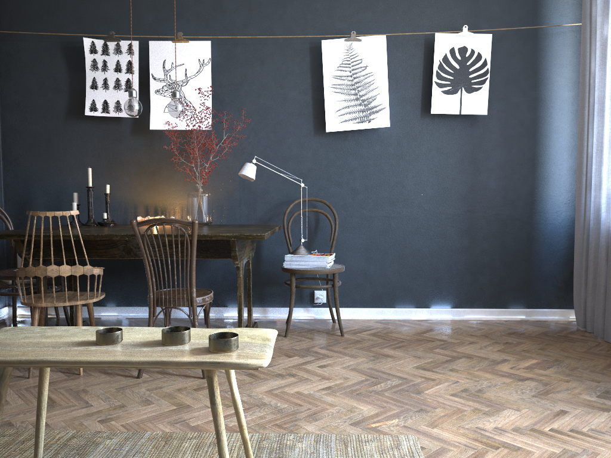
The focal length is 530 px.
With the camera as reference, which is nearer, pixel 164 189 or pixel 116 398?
pixel 116 398

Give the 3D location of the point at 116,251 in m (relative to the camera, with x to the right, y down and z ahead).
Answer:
(-1.10, 0.08, 3.07)

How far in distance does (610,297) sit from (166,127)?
3.21 m

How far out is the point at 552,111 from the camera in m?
3.89

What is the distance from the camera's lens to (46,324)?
10.6ft

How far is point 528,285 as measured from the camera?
399 cm

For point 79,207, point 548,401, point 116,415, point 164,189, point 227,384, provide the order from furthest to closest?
1. point 164,189
2. point 79,207
3. point 227,384
4. point 548,401
5. point 116,415

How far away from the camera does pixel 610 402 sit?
235cm

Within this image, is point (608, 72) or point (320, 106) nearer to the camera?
point (608, 72)

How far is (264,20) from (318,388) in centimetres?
274

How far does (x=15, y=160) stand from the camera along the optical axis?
407 cm

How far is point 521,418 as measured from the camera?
7.14 ft

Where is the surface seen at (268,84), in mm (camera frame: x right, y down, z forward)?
(-279, -1140, 3954)

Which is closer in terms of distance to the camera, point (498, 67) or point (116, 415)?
point (116, 415)

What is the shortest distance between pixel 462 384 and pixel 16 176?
355 cm

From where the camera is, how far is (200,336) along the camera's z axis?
1.38 meters

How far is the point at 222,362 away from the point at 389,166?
119 inches

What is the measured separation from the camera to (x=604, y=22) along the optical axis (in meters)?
3.41

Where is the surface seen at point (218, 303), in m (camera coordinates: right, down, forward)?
(-0.67, 0.51, 4.09)

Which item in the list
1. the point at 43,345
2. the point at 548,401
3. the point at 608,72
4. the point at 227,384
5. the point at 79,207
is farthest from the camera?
the point at 79,207

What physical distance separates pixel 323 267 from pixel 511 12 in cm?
233

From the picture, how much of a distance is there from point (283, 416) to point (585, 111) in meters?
2.97

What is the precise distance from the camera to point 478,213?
3965 millimetres
